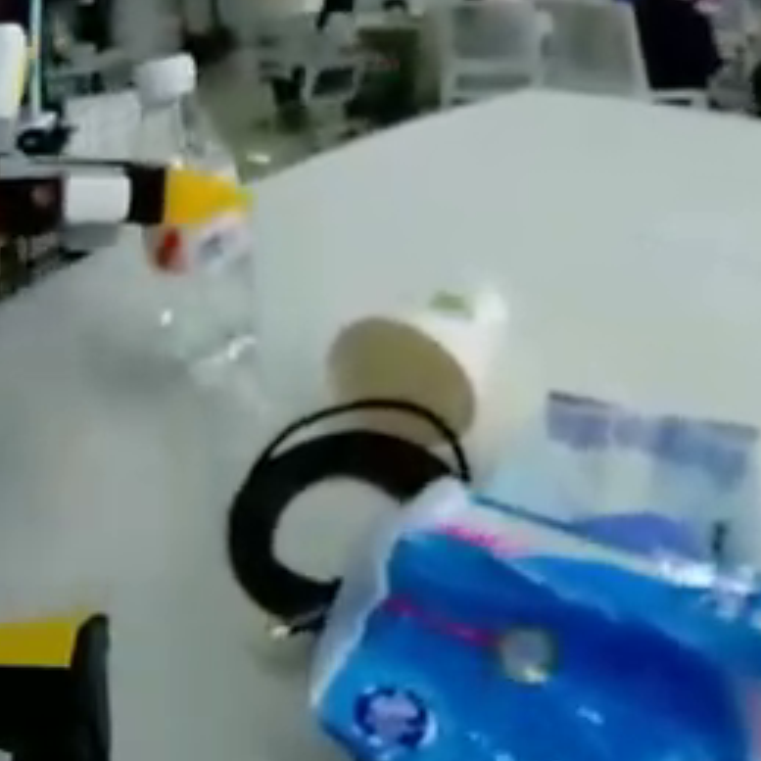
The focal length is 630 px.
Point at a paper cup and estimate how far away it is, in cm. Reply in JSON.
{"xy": [430, 356], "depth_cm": 26.7}
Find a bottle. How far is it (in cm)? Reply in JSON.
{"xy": [201, 260], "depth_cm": 31.5}
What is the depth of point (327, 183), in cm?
66.2
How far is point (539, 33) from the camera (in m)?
2.579
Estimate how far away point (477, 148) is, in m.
0.739
